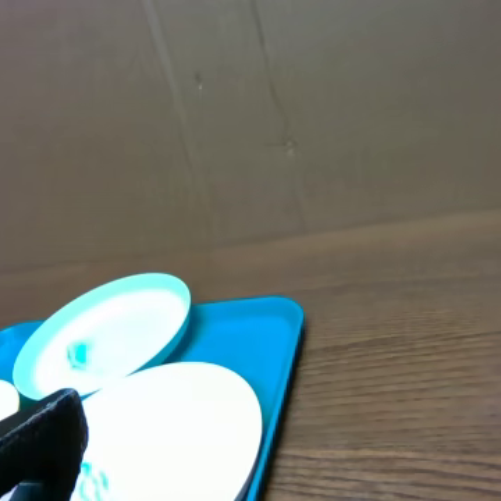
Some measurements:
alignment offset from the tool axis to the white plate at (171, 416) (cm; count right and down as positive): (-10.5, 20.4)
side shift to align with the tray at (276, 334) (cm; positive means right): -2.5
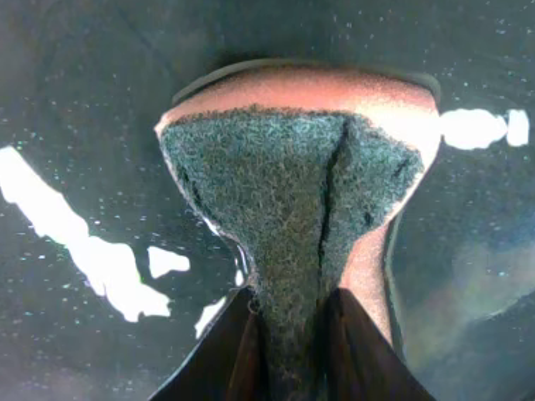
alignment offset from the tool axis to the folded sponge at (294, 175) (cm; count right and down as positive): (0.1, -3.4)
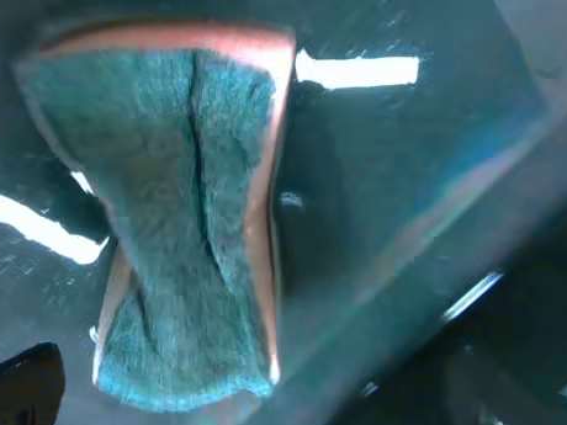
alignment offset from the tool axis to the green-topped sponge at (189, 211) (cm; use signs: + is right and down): (-1.5, -3.3)
